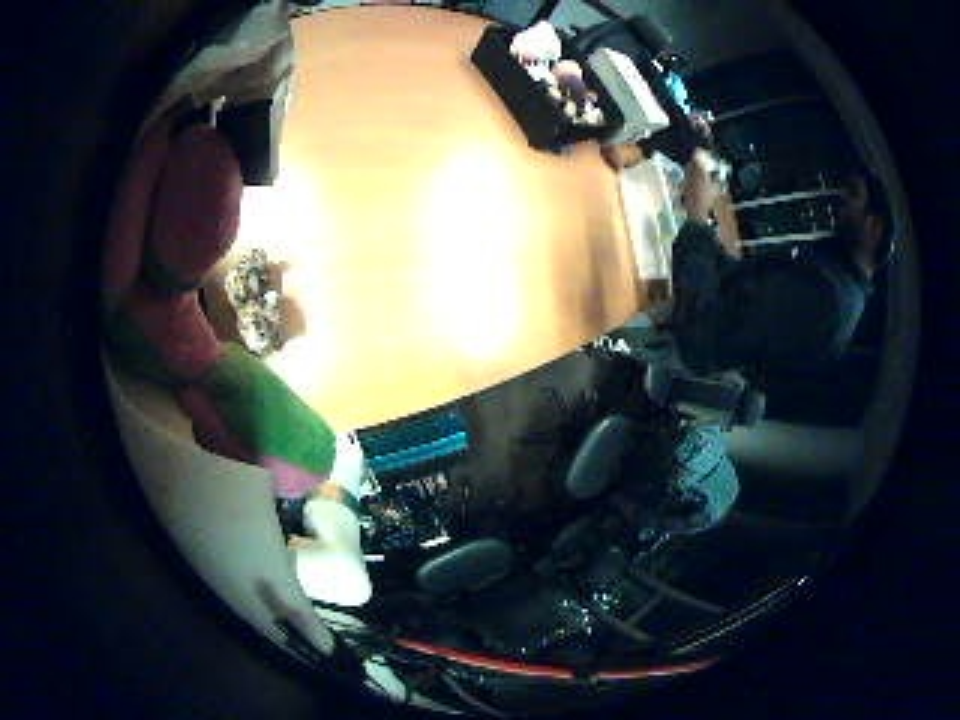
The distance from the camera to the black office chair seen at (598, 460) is 40.1 inches.
